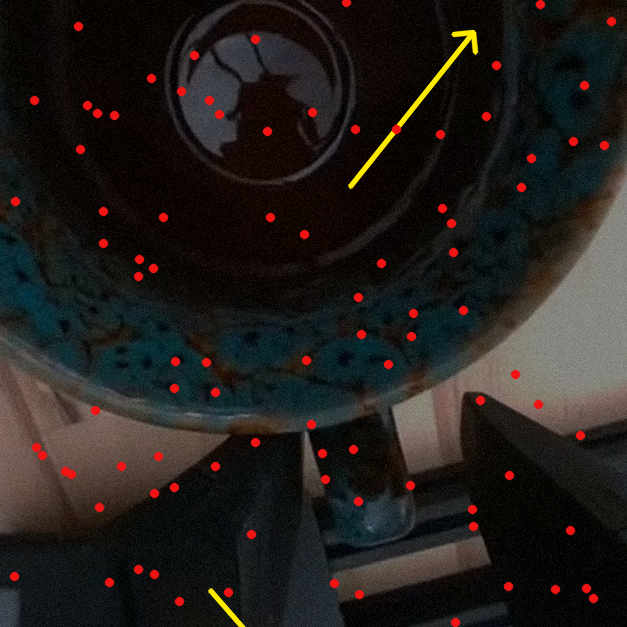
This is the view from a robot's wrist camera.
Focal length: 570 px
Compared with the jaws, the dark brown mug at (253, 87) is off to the left.
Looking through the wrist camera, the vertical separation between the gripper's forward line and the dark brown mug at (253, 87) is 0.060 m up.
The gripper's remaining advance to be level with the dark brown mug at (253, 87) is 0.075 m.
